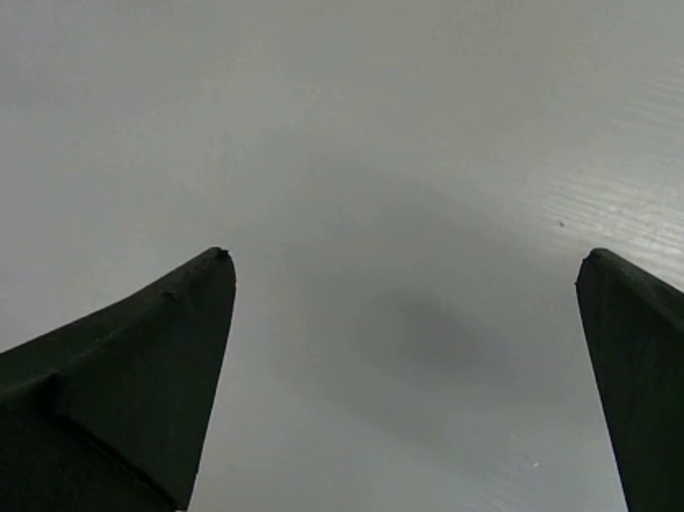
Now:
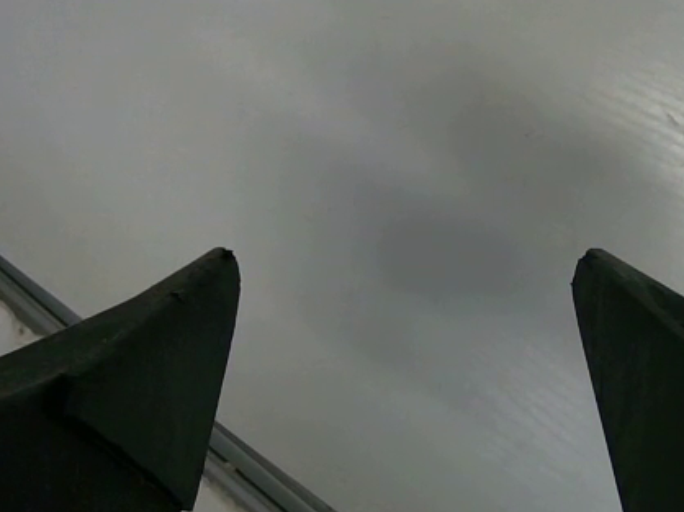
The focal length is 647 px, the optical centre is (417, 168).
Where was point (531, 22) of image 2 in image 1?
[332, 142]
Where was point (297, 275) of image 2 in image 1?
hidden
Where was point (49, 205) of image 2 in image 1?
out of view
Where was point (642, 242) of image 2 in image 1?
[435, 293]
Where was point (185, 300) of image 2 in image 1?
on the gripper
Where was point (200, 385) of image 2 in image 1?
on the gripper
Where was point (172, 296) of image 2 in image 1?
on the gripper
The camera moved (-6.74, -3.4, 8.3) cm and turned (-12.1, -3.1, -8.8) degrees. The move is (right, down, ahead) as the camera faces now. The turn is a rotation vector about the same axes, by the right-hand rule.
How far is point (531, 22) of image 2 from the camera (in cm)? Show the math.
Same point in image 1: (332, 142)
Lens distortion: small
Without the rotation = (332, 142) rotated by (12.1, 3.1, 8.8) degrees = (381, -8)
Shift in x = 381 - 531 = -150 px
Pixels from centre = 381 - 417 = -36 px
Depth = (focal length · move right - pixels from centre · move ahead) / shift = (647 · (-6.74) - (-36) · 8.3) / (-150) = (-4360.78 - (-298.8)) / (-150) = -4061.98 / (-150) = 27.1 cm
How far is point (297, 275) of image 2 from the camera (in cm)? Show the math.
Same point in image 1: hidden, so can't triangulate
Depth ≈ 30.6 cm
